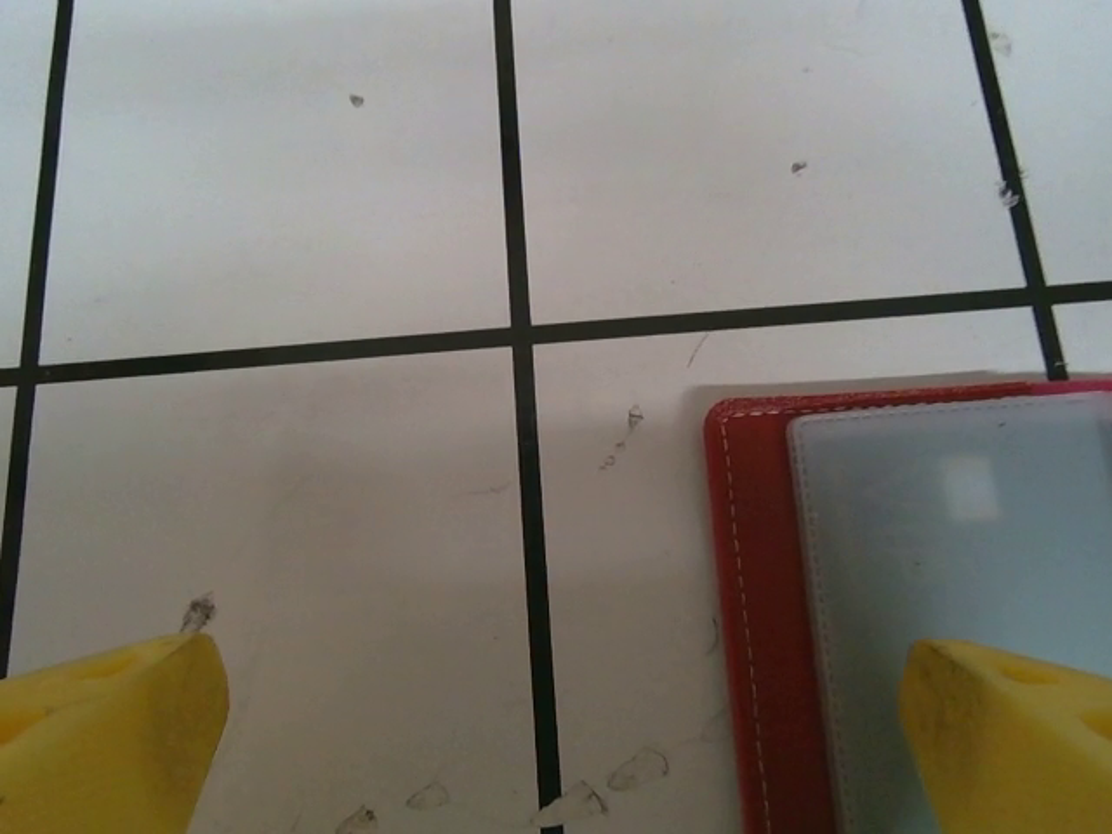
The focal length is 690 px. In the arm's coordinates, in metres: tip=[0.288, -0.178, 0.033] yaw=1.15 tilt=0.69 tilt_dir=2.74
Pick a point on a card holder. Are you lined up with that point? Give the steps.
Card holder: at (756, 608)
Going straight down, the gripper lands at: (564, 651)
Gap right in the picture ≈ 0.033 m
Gap up in the picture ≈ 0.007 m
Picture right, in the arm's axes = (cos(yaw), sin(yaw)) = (cos(1.15), sin(1.15)) = (0.408, 0.913)
Picture up, in the arm's axes = (-sin(yaw), cos(yaw)) = (-0.913, 0.408)
Move = gap right × picture right + gap up × picture up = 0.033 × (0.408, 0.913) + 0.007 × (-0.913, 0.408) = (0.007, 0.033) m
Target = tip + move = (0.288, -0.178) + (0.007, 0.033) = (0.295, -0.145) m
Length of the move = √(0.007² + 0.033²) = 0.034 m
Lined up (within 0.02 m)? 0.034 ≥ 0.02, so no
